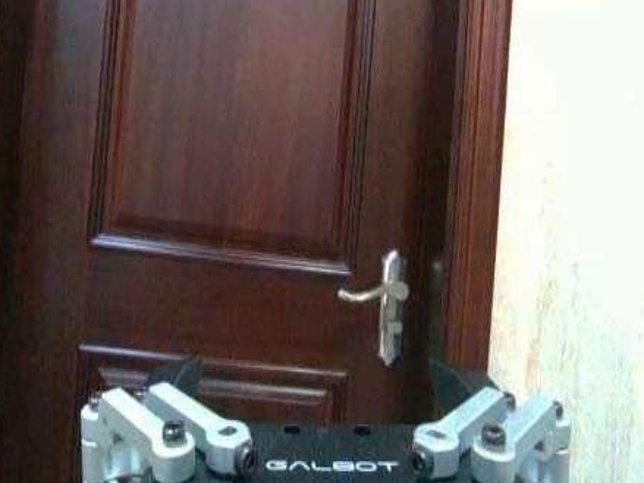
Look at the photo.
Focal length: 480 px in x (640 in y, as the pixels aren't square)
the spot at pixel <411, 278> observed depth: 32.8 in
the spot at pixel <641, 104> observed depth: 31.5 in
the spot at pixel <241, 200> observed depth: 31.2 in
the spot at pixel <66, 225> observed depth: 29.3 in
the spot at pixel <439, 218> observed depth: 30.6 in
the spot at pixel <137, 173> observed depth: 30.1 in
